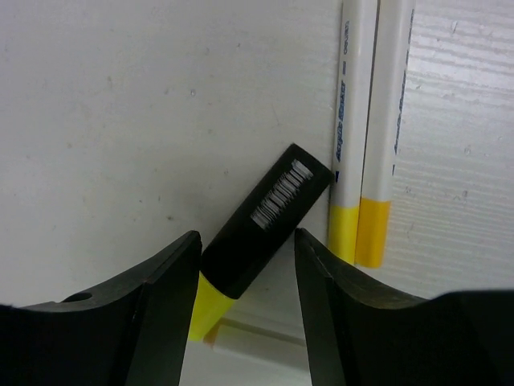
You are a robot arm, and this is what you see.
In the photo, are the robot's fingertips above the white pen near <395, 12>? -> no
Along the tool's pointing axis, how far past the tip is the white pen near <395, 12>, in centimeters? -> 5.8
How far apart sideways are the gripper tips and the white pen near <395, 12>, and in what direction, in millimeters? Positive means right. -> 62
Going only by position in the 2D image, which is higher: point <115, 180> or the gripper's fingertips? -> point <115, 180>
